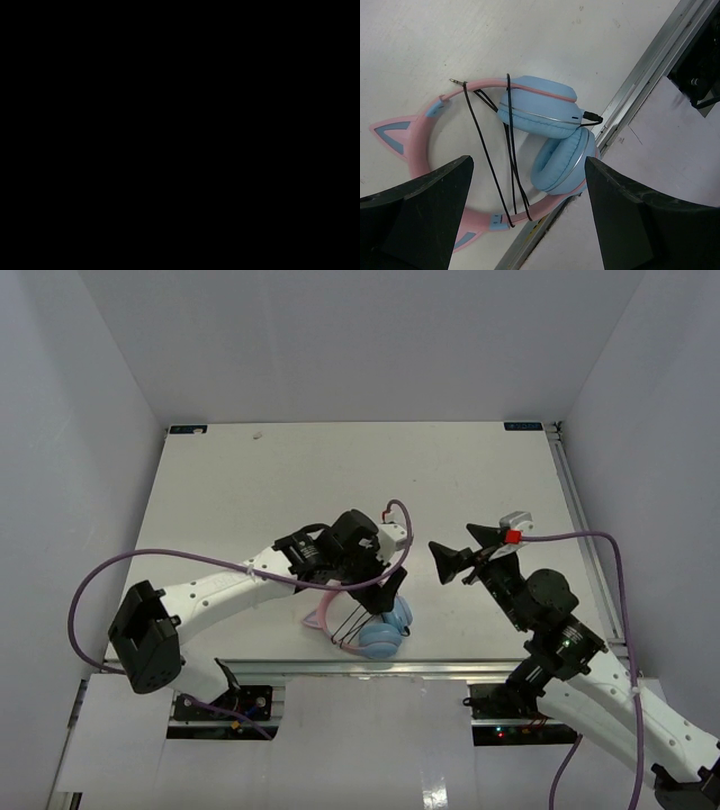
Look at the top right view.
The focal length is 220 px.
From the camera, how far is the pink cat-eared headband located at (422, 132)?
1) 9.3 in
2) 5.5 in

1

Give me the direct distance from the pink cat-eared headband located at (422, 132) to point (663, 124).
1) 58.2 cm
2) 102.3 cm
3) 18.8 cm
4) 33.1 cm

4

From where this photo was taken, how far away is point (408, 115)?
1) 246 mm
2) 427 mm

1

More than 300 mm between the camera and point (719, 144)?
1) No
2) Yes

2

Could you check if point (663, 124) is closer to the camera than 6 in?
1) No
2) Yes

1

